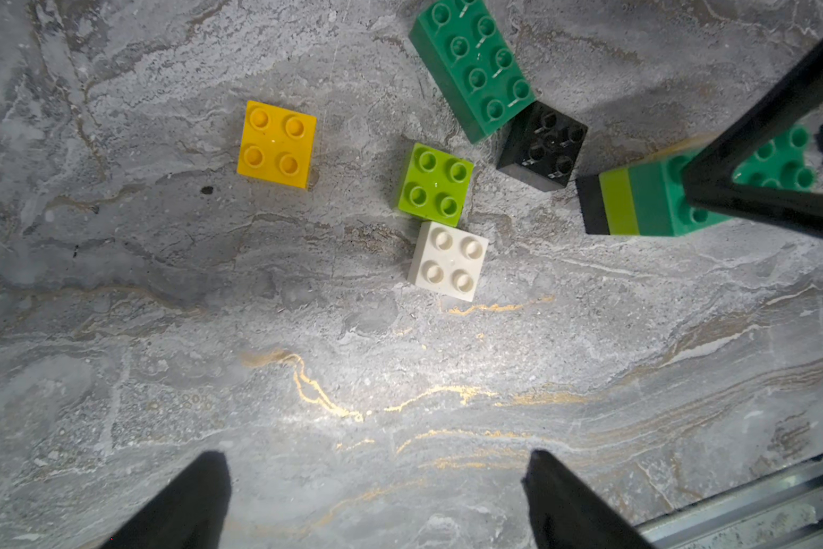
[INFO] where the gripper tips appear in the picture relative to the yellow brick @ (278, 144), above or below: below
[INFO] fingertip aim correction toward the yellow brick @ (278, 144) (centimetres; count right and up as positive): -4.6, 6.3
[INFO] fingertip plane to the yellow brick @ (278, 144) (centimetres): 11.1
